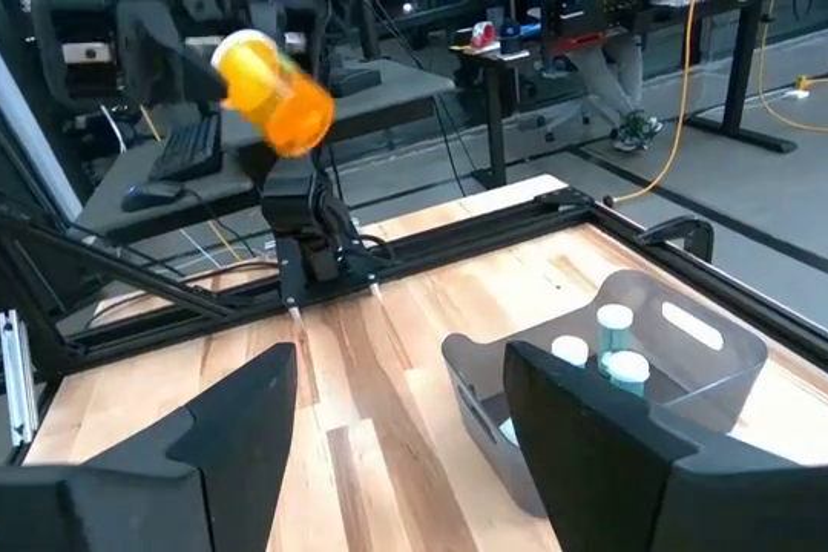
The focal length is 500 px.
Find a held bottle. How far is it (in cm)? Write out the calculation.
Location: (275, 74)
Edge pixels: (219, 45), (321, 140)
Apparent span = sqrt((321 - 219)^2 + (140 - 45)^2) = 139 px
Real span ≈ 7.2 cm
Distance from the camera = focal length * real span / apparent span = 500 * 7.2 / 139 = 25.9 cm
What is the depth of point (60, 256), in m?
0.554
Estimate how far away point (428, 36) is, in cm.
327.5
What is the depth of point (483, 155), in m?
3.094
